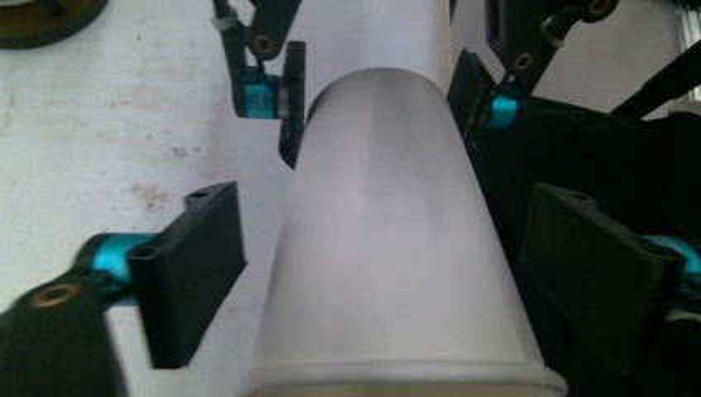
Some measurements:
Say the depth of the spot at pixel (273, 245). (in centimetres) 21.0
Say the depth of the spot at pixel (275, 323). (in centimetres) 6.8
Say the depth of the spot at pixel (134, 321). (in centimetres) 19.1
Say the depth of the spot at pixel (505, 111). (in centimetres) 12.6
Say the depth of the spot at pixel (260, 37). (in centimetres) 10.0
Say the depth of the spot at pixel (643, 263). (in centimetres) 6.5
